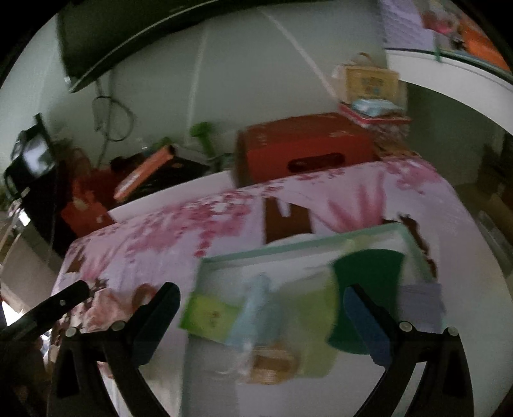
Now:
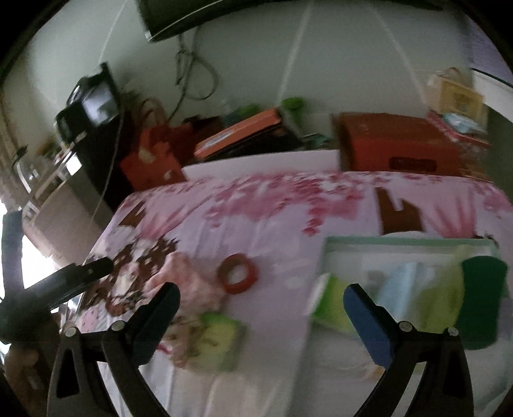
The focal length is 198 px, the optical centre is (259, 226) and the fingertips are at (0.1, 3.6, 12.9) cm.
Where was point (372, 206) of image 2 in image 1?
[259, 218]
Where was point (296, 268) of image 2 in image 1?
[186, 289]
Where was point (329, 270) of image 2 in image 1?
[205, 289]
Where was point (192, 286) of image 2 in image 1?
[113, 315]
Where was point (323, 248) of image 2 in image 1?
[199, 270]
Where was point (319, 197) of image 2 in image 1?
[211, 219]
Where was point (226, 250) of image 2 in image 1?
[139, 282]
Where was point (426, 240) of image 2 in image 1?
[311, 241]
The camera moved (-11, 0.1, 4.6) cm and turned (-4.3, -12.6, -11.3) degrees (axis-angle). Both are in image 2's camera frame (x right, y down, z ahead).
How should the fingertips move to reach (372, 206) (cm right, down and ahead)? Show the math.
Match in image 1: (259, 218)
Lens distortion: too large to triangulate
Estimated depth ≈ 29.2 cm
Right of the camera ≈ 18.9 cm
Down from the camera ≈ -3.4 cm
Offset = (right, down, depth) − fingertips = (18.9, -3.4, 29.2) − (0.1, 3.6, 12.9) = (18.8, -7.0, 16.3) cm
Would closing now pinch that exact spot? no
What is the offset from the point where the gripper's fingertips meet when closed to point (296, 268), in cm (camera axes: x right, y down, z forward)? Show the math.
Match in image 1: (186, 289)
Lens distortion: too large to triangulate
Estimated depth ≈ 25.7 cm
Right of the camera = (x − centre x) × depth ÷ focal length = (296 − 259) × 25.7 ÷ 198 = 4.8 cm
Down from the camera = (y − centre y) × depth ÷ focal length = (268 − 226) × 25.7 ÷ 198 = 5.5 cm
Offset = (right, down, depth) − fingertips = (4.8, 5.5, 25.7) − (0.1, 3.6, 12.9) = (4.7, 1.9, 12.8) cm
Would closing now pinch that exact spot? no
